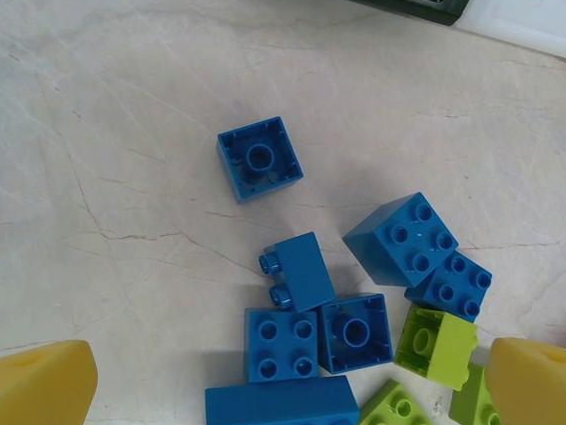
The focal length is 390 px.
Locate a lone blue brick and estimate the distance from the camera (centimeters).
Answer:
(261,157), 18.8 centimeters

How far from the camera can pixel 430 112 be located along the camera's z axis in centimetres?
23.4

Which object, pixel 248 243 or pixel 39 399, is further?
pixel 248 243

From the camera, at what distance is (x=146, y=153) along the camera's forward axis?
0.635 ft

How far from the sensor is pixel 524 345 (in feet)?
0.27

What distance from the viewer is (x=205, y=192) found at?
0.20 m

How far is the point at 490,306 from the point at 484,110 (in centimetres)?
12.0

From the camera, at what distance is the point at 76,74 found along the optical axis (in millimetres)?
191

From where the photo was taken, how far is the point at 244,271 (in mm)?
196

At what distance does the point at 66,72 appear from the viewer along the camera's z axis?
0.19 meters

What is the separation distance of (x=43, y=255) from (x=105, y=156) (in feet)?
0.17

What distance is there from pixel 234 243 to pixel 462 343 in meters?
0.12

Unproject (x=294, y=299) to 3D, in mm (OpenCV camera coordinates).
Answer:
(5, 37, 168)

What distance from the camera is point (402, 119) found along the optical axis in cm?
22.9

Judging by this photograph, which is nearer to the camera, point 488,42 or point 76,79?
point 76,79

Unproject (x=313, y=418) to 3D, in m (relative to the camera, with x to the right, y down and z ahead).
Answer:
(0.013, 0.084, 0.159)

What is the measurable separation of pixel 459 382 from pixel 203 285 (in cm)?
12.8
